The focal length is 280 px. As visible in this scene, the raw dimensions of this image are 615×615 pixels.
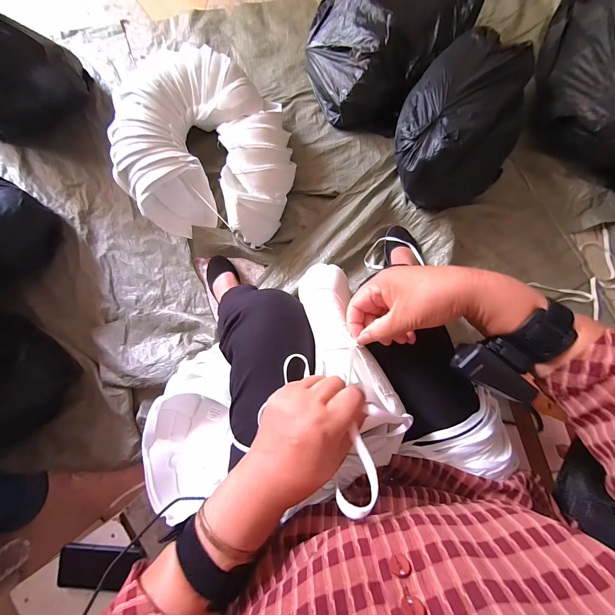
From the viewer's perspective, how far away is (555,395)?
25.2 cm

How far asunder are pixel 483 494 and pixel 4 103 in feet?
4.300

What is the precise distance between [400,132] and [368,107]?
228 millimetres

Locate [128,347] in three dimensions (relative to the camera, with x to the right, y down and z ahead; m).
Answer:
(-0.509, 0.115, 0.789)

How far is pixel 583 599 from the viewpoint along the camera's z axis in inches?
5.96

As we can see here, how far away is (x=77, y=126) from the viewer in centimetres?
83.9

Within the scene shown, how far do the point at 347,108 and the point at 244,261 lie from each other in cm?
54.0

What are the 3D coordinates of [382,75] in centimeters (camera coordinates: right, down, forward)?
(19.8, -61.7, 73.7)

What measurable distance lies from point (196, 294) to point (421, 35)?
0.914 meters

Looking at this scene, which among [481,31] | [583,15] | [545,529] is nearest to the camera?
[545,529]

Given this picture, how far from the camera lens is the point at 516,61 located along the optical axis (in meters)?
0.658

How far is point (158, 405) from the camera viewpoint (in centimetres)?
51.0

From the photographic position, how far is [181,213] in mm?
813

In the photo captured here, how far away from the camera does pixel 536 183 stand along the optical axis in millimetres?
860

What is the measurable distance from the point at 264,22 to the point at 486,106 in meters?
0.787

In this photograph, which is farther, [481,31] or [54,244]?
[54,244]

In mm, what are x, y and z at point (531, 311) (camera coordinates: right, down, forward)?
(189, 3, 234)

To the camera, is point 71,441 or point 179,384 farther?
point 71,441

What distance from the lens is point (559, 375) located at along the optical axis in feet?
0.770

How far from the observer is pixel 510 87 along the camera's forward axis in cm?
67.3

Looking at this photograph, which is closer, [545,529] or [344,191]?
[545,529]

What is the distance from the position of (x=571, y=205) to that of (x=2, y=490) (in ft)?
5.735

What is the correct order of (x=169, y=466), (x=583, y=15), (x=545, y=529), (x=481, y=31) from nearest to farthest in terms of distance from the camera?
(x=545, y=529)
(x=169, y=466)
(x=481, y=31)
(x=583, y=15)
